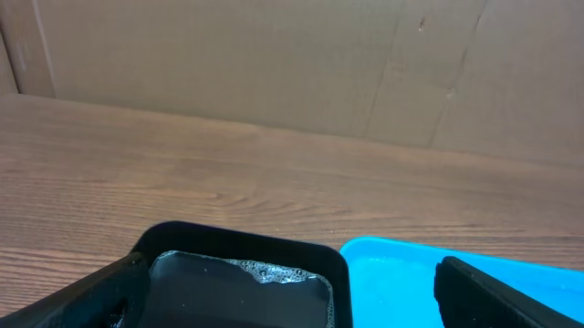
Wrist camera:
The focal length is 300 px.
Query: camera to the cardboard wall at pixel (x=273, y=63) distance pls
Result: 0.573 metres
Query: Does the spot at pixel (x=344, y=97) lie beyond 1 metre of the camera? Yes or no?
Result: no
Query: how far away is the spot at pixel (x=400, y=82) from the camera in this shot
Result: 0.583 metres
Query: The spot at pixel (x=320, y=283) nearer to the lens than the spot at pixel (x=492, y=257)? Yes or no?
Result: yes
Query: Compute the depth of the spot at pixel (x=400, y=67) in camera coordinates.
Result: 0.570 metres
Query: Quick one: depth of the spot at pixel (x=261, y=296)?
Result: 0.267 metres
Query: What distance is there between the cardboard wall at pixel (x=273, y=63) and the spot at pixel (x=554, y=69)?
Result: 0.543 metres
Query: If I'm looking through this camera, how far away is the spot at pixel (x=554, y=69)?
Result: 0.567 metres
